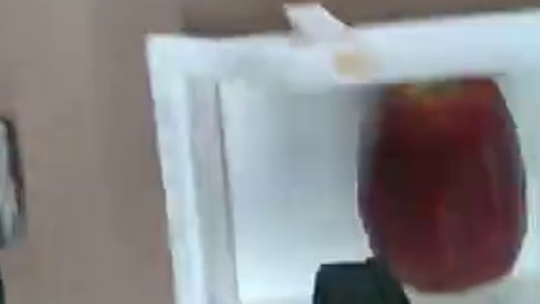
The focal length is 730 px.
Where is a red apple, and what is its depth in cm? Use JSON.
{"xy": [440, 180], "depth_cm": 26.6}
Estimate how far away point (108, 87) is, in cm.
33.0
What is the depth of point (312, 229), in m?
0.34
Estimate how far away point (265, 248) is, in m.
0.34
